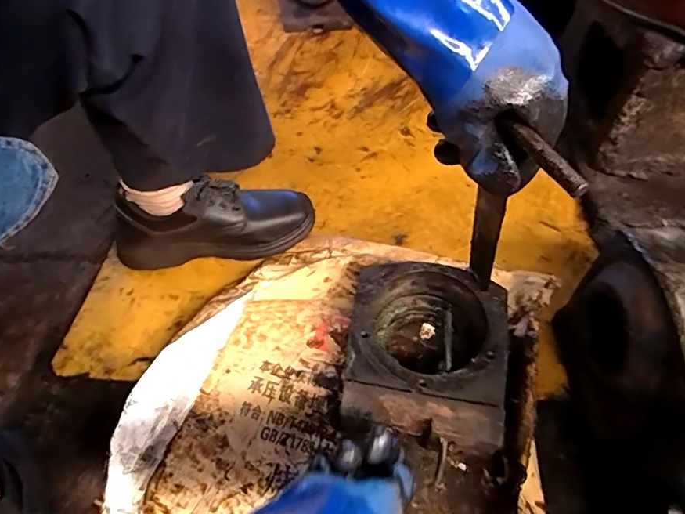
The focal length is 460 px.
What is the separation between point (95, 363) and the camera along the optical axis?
53.7cm

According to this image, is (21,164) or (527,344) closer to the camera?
(21,164)

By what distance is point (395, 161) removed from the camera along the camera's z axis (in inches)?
29.01

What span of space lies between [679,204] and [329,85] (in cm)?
59.3

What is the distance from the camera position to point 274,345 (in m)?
0.543

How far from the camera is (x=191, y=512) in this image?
442 millimetres

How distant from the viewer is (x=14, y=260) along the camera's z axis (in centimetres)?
64.3

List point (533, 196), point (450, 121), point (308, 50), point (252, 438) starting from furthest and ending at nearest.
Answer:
point (308, 50) → point (533, 196) → point (252, 438) → point (450, 121)

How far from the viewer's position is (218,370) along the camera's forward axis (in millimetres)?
525

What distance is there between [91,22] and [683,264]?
464mm

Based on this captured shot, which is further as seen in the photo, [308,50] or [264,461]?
[308,50]

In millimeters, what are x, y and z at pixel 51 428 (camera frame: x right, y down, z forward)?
(-331, 194, 515)

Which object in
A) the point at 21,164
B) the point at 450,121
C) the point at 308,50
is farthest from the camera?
the point at 308,50

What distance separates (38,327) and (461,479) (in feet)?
1.777

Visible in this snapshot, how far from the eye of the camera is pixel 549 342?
54.6cm

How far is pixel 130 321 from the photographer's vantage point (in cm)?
58.0

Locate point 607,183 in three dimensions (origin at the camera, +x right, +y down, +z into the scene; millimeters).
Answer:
(362, -100, 645)

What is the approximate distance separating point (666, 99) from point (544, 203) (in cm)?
18.1

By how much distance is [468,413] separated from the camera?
1.385 feet

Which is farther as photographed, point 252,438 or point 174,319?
point 174,319

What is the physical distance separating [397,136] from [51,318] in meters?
0.581

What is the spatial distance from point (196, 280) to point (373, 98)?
1.540 feet

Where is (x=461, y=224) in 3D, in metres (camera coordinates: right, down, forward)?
(0.168, -0.046, 0.660)
